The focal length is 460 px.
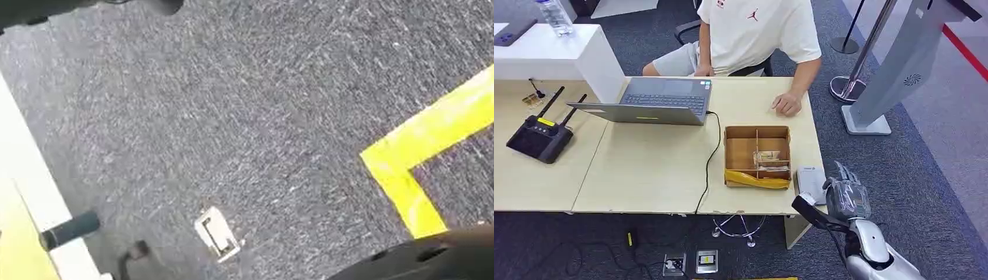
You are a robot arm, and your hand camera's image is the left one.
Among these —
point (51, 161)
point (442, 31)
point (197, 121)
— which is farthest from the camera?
point (51, 161)

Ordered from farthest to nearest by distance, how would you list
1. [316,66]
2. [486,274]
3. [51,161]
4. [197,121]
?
[51,161] → [197,121] → [316,66] → [486,274]

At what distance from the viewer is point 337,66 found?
0.728 metres

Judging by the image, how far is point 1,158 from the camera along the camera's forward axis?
175.9 cm

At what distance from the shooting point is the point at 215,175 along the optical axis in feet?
3.442

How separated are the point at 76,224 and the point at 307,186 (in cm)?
103.5

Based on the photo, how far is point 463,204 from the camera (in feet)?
2.104

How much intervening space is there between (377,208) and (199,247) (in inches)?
22.43

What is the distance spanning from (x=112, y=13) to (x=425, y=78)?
82.7 centimetres

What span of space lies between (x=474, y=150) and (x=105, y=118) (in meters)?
1.041

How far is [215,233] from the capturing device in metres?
1.114

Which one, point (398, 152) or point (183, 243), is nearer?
point (398, 152)

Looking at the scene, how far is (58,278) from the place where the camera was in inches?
65.69

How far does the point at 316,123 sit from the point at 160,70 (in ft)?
1.487

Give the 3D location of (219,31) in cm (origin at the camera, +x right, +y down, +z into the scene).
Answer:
(-5.2, -21.1, 89.7)

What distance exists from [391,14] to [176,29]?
510 millimetres

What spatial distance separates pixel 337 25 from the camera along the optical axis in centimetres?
70.5

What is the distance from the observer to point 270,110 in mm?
862

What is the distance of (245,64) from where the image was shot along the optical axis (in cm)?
87.5

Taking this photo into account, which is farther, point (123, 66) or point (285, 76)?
point (123, 66)

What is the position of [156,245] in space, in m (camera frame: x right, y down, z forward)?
(-0.264, 0.308, 1.343)

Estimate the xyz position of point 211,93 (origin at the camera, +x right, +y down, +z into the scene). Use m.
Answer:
(-0.075, -0.097, 0.973)

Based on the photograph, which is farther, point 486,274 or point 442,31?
point 442,31
